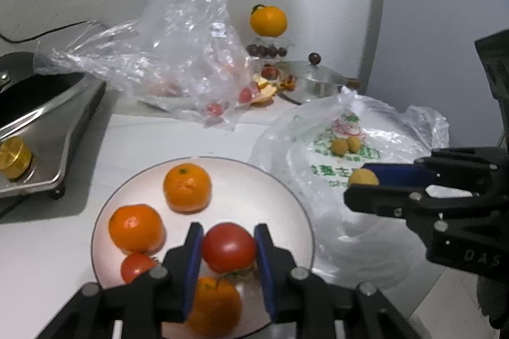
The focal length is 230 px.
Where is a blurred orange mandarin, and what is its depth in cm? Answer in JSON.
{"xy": [216, 307], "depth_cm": 11.4}
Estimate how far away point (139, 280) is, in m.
0.072
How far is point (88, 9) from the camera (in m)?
0.387
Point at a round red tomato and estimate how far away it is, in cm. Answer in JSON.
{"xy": [229, 248], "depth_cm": 10.6}
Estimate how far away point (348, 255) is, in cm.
17.8
